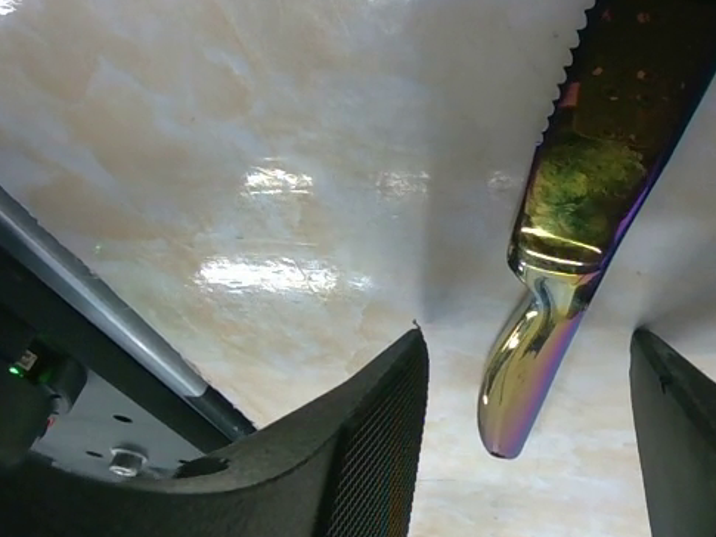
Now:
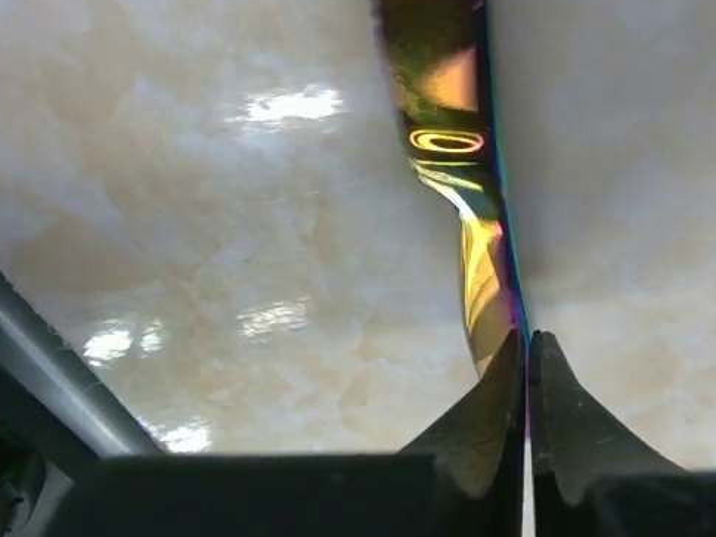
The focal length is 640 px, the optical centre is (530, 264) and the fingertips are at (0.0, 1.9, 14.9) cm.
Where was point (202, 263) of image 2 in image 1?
[198, 232]
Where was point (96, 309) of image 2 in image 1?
[112, 251]
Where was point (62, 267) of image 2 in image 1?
[75, 213]
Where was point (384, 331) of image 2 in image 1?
[381, 318]
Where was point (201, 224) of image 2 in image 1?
[188, 199]
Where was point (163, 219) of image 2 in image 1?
[152, 189]
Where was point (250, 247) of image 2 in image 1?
[238, 226]
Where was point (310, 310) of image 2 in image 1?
[308, 289]
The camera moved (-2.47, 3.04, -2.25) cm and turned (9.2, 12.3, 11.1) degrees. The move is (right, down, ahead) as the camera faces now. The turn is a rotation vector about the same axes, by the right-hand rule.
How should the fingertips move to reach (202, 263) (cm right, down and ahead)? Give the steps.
Same point in image 1: (198, 232)
Lens distortion: small
Corrected for the turn = (198, 232) rotated by (-9.2, -12.3, -11.1) degrees = (3, 429)
Parallax in x = 3 − 202 = -199 px
Pixels from centre = 3 − 530 = -527 px
Depth = (focal length × move right − pixels from centre × move ahead) ÷ parallax = (640 × (-2.47) − (-527) × (-2.25)) ÷ (-199) = (-1580.8 − 1185.75) ÷ (-199) = -2766.55 ÷ (-199) = 13.9 cm
Right of the camera = (x − centre x) × depth ÷ focal length = (202 − 530) × 13.9 ÷ 640 = -7.1 cm
Down from the camera = (y − centre y) × depth ÷ focal length = (263 − 264) × 13.9 ÷ 640 = 0.0 cm
Offset = (right, down, depth) − fingertips = (-7.1, 0.0, 13.9) − (0.0, 1.9, 14.9) = (-7.1, -1.9, -1.0) cm
Would closing now pinch that exact spot? no
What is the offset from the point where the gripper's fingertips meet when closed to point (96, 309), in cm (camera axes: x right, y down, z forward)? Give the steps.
Same point in image 1: (112, 251)
Lens distortion: small
Corrected for the turn = (112, 251) rotated by (-9.2, -12.3, -11.1) degrees = (-115, 476)
Parallax in x = -115 − 96 = -211 px
Pixels from centre = -115 − 530 = -645 px
Depth = (focal length × move right − pixels from centre × move ahead) ÷ parallax = (640 × (-2.47) − (-645) × (-2.25)) ÷ (-211) = (-1580.8 − 1451.25) ÷ (-211) = -3032.05 ÷ (-211) = 14.4 cm
Right of the camera = (x − centre x) × depth ÷ focal length = (96 − 530) × 14.4 ÷ 640 = -9.8 cm
Down from the camera = (y − centre y) × depth ÷ focal length = (309 − 264) × 14.4 ÷ 640 = 1.0 cm
Offset = (right, down, depth) − fingertips = (-9.8, 1.0, 14.4) − (0.0, 1.9, 14.9) = (-9.8, -0.9, -0.5) cm
Would closing now pinch that exact spot? no
